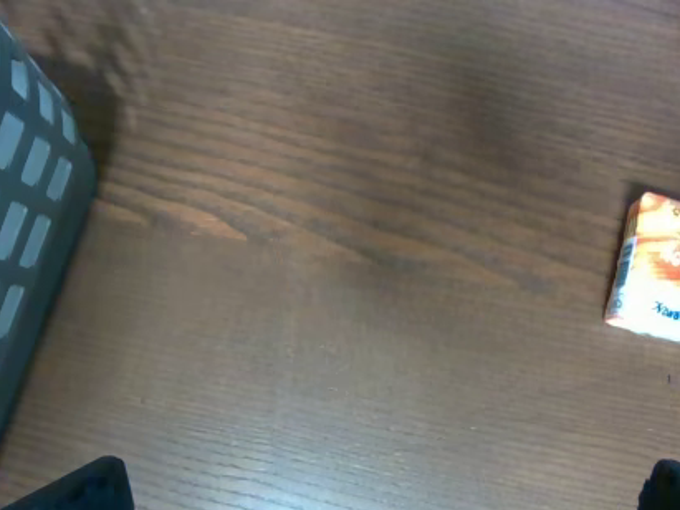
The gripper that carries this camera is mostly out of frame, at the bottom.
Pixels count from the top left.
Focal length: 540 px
Depth-wise, along the approach, the orange packet lies in front of the fingers by 0.195 metres.
Seen from the wrist camera, the orange packet is offset from the fingertips by 0.156 metres to the right.
